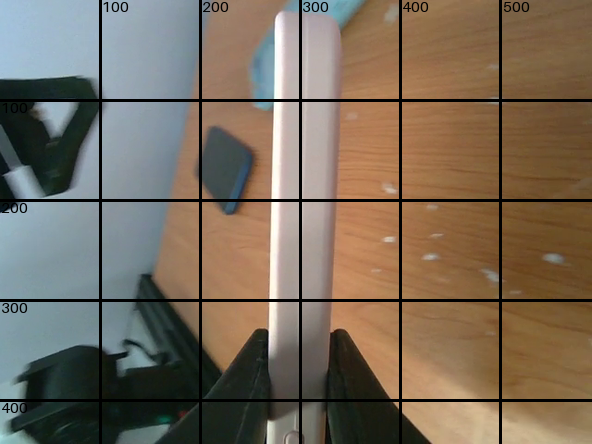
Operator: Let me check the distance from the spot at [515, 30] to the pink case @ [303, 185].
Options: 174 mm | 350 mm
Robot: 174 mm
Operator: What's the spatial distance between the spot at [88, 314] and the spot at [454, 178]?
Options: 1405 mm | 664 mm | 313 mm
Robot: 664 mm
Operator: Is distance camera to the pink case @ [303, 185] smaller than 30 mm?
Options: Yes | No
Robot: No
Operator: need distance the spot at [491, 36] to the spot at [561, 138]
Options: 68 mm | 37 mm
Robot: 68 mm
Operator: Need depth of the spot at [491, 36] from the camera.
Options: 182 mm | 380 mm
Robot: 182 mm
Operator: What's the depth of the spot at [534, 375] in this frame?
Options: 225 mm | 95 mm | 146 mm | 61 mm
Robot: 146 mm
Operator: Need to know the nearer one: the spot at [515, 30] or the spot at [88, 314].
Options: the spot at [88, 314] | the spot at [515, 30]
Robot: the spot at [515, 30]
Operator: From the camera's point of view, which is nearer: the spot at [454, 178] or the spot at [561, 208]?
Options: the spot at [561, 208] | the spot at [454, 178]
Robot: the spot at [561, 208]
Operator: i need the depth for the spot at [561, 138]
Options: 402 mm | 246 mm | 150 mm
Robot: 150 mm
